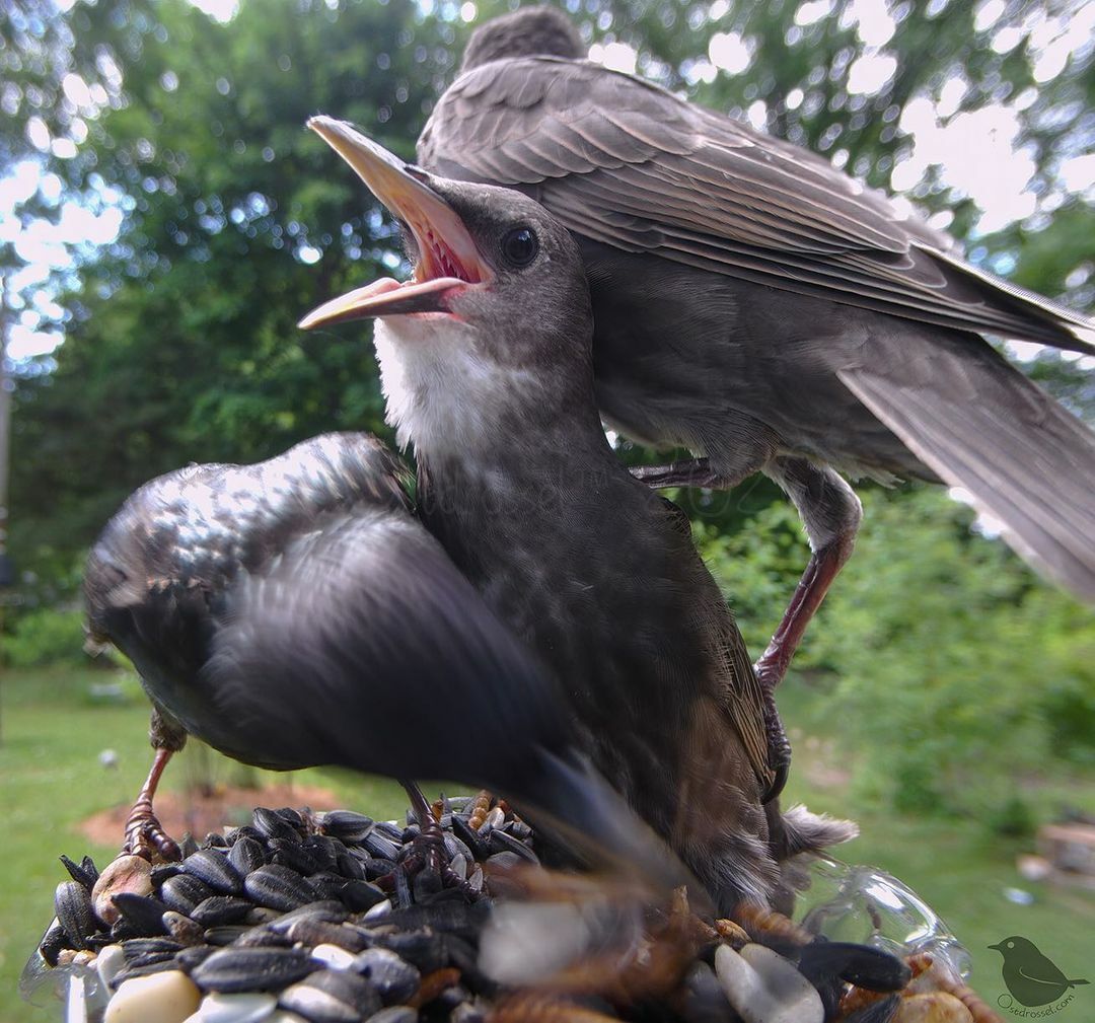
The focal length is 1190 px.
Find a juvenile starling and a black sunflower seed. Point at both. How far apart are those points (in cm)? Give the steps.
Juvenile starling: at (570, 517), depth ≈ 14.6 cm
Black sunflower seed: at (251, 969), depth ≈ 12.7 cm
Gap across the image ≈ 5.9 cm
Depth gap = 14.6 - 12.7 = 1.9 cm
Total distance = √(gap across the image² + depth gap²) = √(5.9² + 1.9²) = 6.2 cm
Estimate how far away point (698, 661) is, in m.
0.151
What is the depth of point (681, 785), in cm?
15.1
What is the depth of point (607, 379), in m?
0.175
